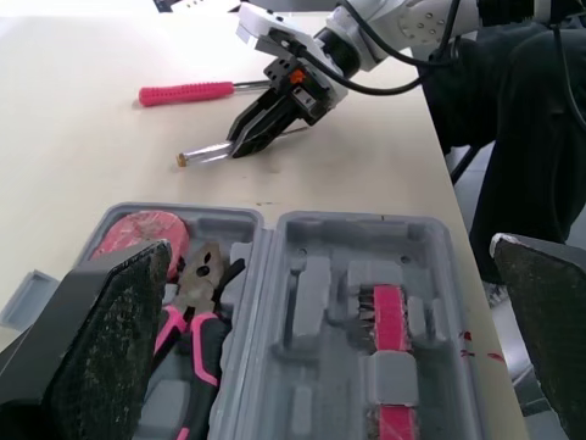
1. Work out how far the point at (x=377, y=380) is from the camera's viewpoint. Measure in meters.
0.240
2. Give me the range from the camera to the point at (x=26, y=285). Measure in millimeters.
282
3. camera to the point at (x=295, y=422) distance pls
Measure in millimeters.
241
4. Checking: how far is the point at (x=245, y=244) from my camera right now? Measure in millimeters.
315
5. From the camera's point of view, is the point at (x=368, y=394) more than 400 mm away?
No.
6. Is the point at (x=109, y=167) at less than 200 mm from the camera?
No.
